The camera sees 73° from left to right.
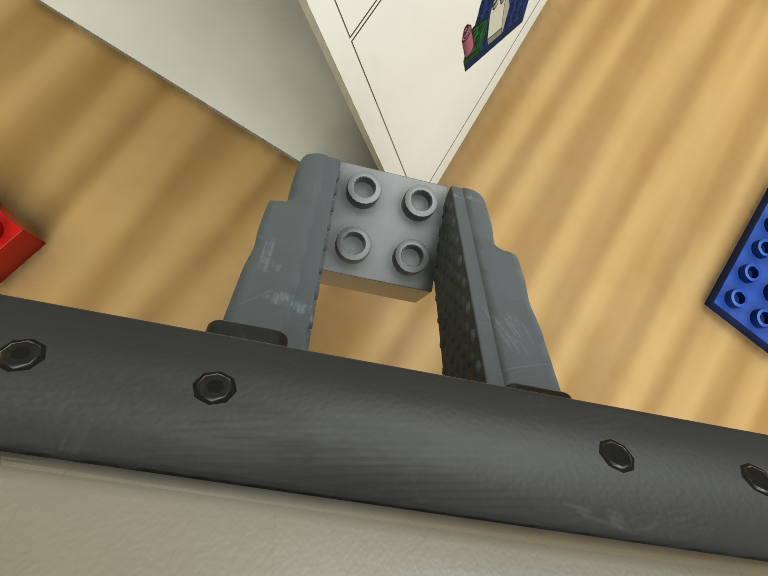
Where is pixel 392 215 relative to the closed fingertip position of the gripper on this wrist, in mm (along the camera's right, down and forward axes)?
(1, 5, -6)

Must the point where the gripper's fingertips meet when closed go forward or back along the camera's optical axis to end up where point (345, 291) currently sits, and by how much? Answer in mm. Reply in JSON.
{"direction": "forward", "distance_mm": 78}

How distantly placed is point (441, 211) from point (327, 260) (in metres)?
0.036

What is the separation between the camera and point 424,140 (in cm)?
21.4

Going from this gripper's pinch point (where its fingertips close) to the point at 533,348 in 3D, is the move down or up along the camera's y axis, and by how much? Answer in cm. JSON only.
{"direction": "down", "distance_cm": 3.6}

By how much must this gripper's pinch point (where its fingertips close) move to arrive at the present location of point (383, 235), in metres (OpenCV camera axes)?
(-0.001, 0.010, -0.008)

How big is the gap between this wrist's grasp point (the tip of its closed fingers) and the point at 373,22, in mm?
58

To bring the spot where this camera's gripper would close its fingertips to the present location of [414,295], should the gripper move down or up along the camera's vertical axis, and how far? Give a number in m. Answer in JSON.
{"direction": "down", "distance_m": 0.027}

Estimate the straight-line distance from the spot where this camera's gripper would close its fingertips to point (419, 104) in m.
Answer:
0.069

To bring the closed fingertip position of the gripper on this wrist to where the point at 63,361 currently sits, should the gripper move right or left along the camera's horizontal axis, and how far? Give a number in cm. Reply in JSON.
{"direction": "left", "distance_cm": 3.6}

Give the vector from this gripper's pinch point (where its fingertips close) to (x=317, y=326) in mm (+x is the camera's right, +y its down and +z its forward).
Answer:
(-30, 42, 73)

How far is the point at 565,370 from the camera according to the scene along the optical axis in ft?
0.786

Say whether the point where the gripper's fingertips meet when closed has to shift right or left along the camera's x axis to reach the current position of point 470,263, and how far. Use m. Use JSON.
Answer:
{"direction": "right", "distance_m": 0.018}

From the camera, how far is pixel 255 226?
0.745 ft

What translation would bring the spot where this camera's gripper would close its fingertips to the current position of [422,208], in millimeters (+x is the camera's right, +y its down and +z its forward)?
(10, 3, -5)

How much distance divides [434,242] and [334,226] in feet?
0.092

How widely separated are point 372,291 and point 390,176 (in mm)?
34

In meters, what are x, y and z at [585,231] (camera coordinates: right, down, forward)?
(0.099, -0.028, 0.254)

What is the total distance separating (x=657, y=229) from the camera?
0.857ft

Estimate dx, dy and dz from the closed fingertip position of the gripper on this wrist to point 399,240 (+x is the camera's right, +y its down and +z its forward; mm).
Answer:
(3, 12, -7)
